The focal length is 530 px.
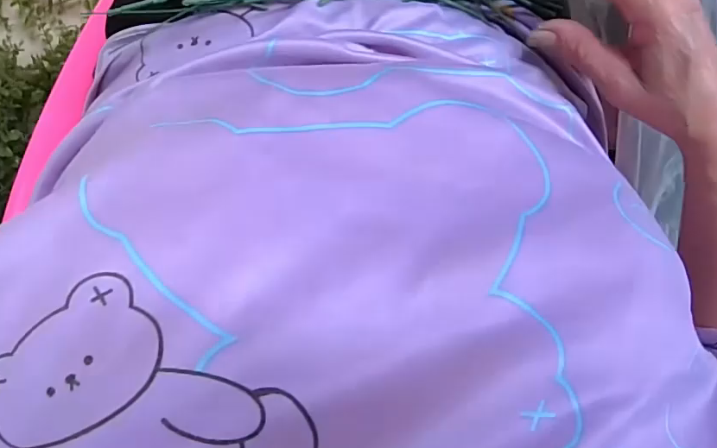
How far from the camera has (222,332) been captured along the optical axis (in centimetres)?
14.5

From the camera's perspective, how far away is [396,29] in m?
0.243

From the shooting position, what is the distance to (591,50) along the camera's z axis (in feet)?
0.810

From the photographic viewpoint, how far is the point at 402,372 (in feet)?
0.501

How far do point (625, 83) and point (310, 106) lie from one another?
0.541ft

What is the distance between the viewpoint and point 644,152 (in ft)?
1.464

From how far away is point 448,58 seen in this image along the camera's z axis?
241mm

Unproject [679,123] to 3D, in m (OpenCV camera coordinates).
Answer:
(0.168, -0.042, 0.233)

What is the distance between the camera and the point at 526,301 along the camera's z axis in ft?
0.552

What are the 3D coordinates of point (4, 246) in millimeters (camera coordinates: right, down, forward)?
(-116, 12, 148)

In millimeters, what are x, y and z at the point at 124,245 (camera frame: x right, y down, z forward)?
(-70, 8, 150)

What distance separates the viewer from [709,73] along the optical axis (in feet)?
0.731

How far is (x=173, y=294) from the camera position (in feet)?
0.478
